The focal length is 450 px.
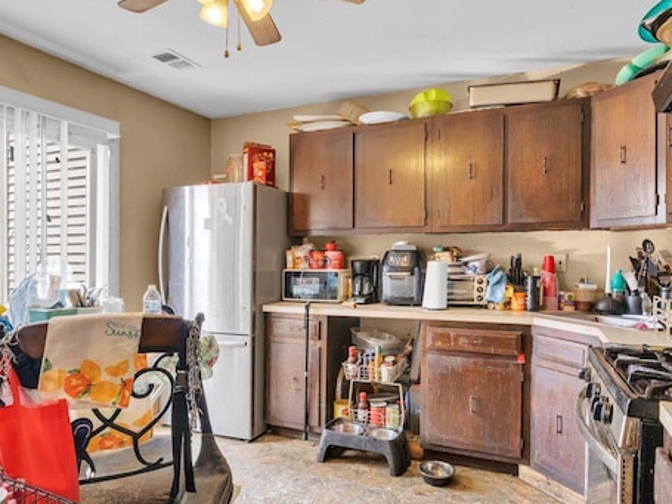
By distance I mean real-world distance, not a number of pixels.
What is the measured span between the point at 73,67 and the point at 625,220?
338cm

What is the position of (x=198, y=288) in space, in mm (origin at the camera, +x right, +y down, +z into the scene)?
(-978, 264, 3194)

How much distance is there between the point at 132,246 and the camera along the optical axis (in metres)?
3.36

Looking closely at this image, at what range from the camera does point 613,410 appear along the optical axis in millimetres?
1184

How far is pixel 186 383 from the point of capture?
120 centimetres

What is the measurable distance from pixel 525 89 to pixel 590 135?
465 millimetres

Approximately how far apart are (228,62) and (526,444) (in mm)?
2871

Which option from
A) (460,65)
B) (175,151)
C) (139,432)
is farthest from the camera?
(175,151)

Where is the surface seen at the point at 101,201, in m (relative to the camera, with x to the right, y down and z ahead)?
(-1.65, -0.35, 3.15)

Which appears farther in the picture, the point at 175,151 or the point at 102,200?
the point at 175,151

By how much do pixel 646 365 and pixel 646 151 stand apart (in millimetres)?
1376

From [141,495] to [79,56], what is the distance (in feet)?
8.57

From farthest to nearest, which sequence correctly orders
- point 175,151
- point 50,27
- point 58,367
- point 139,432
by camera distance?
point 175,151 → point 50,27 → point 139,432 → point 58,367

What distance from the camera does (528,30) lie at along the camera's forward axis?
2.44 m

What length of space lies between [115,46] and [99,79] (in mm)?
524

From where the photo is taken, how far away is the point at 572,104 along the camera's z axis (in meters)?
2.65

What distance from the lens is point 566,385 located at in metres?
2.27

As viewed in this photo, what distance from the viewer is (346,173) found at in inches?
127

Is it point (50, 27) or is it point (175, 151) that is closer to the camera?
point (50, 27)

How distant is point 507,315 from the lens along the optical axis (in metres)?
2.56

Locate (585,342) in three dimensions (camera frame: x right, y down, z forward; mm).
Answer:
(1210, 438, 2185)

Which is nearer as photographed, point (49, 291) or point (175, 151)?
point (49, 291)

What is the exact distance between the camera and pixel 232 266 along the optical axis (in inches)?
121
